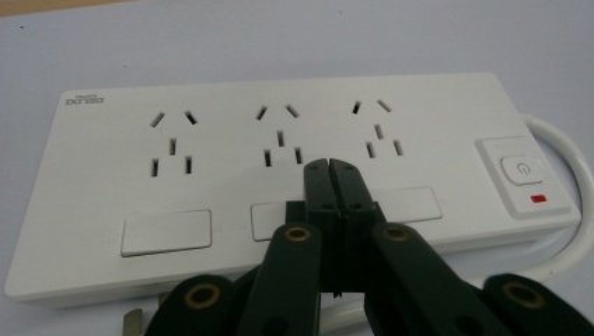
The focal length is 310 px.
Operator: If the robot was trying to centre the switch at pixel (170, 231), did its aim overshoot to the left?
Robot: No.
Operator: To crop the white power strip out of the photo while keeping the switch, which edge should you trim from: top or bottom?
Robot: Top.
Operator: Sorting the image centre and the white power strip by x descending, which comes first, the centre or the object?
Robot: The centre.
Operator: On a centred gripper, which side is a bumper pad against the white power strip least needed, left or right?
Robot: Right.
